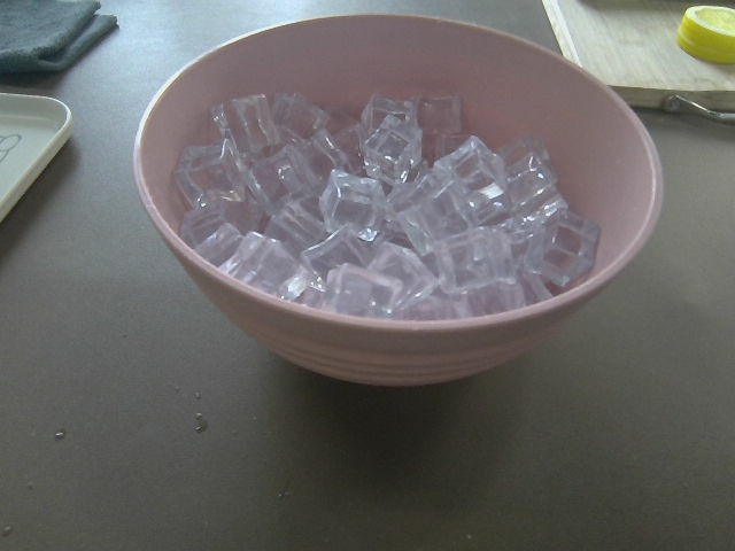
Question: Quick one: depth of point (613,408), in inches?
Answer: It's roughly 10.3 in from the lens.

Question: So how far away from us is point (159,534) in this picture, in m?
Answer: The camera is 0.210 m from point (159,534).

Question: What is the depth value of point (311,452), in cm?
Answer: About 23.5 cm from the camera.

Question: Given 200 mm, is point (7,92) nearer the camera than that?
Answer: no

